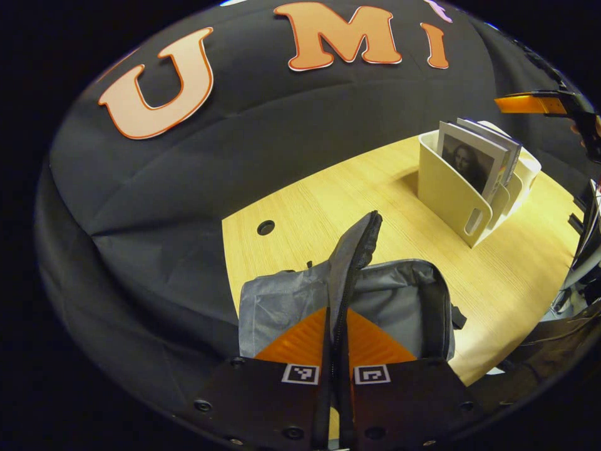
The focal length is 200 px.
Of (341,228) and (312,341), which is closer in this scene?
(312,341)

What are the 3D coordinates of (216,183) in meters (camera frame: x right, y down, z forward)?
(-0.258, -0.141, 0.559)

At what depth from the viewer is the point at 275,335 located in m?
0.317

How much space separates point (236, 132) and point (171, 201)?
0.308m

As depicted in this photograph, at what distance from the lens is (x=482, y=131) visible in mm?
239

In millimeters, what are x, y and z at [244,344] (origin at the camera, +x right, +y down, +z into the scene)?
(-122, 262, 322)

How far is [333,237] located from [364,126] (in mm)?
435

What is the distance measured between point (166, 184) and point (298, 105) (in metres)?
0.446

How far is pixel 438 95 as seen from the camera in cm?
47.6

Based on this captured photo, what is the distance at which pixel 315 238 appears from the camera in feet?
1.620

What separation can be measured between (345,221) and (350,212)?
0.114 feet

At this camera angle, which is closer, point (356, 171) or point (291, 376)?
point (291, 376)

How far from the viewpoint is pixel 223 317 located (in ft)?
2.072

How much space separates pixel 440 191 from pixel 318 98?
417 millimetres

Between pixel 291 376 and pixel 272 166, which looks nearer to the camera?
pixel 291 376

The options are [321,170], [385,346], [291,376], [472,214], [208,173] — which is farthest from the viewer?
[321,170]

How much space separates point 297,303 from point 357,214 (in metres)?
0.294

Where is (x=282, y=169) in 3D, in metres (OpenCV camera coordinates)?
(-0.061, -0.200, 0.612)

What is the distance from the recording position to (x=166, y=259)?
0.619m

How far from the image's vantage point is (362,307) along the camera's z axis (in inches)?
12.75

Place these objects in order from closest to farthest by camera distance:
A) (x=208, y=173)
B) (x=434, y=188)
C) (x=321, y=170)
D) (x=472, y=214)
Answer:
(x=472, y=214), (x=434, y=188), (x=208, y=173), (x=321, y=170)

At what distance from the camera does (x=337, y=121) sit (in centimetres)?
52.4

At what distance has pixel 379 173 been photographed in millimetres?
580
